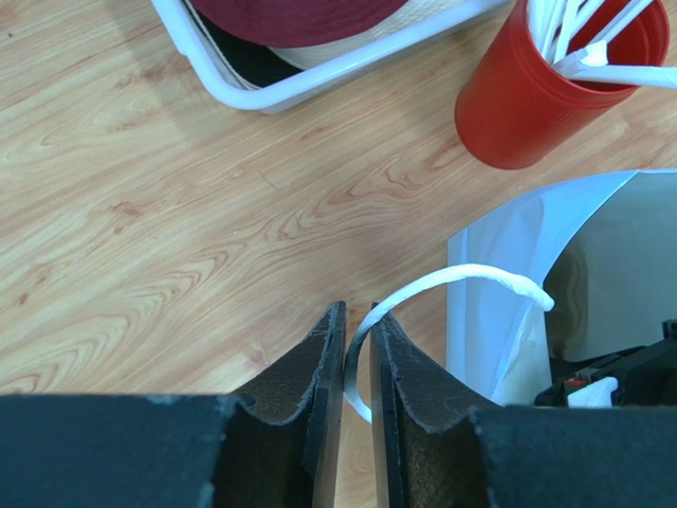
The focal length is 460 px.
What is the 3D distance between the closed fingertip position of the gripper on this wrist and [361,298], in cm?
26.9

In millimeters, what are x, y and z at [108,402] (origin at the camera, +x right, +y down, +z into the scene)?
(-17, 11, 34)

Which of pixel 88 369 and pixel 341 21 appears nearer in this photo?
pixel 341 21

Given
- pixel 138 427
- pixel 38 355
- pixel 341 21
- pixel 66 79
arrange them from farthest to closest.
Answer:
pixel 66 79
pixel 38 355
pixel 341 21
pixel 138 427

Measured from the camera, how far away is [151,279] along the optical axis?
1.347 feet

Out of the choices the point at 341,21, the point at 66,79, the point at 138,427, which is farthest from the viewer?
the point at 66,79

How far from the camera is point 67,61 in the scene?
1.433 ft

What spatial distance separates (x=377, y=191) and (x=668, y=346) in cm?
27.7

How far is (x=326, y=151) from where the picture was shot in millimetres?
436

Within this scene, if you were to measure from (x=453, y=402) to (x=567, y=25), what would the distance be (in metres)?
0.348

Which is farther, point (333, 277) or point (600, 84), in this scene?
point (333, 277)

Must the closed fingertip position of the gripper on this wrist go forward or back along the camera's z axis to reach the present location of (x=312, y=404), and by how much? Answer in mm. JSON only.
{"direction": "back", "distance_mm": 77}

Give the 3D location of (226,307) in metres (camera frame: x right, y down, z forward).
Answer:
(-0.099, 0.047, 0.410)

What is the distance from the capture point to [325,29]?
0.329m

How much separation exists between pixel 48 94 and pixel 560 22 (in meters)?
0.443

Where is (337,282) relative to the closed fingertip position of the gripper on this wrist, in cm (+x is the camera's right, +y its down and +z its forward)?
(-0.6, 0.6, 26.9)

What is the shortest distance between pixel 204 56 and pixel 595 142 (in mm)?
377

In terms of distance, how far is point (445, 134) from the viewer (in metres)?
0.444

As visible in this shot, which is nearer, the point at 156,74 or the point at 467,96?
the point at 467,96

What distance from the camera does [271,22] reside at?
1.081ft

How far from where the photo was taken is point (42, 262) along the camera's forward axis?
0.408 meters

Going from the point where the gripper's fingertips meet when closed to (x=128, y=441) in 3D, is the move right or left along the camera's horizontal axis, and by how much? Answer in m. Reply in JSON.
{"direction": "left", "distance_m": 0.021}

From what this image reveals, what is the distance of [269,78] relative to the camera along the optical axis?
1.332 feet

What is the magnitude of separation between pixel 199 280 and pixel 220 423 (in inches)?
15.57

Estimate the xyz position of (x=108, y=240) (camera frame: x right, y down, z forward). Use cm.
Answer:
(-20.4, -1.2, 41.4)

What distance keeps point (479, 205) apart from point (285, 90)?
0.707 feet

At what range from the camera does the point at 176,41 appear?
33.3 cm
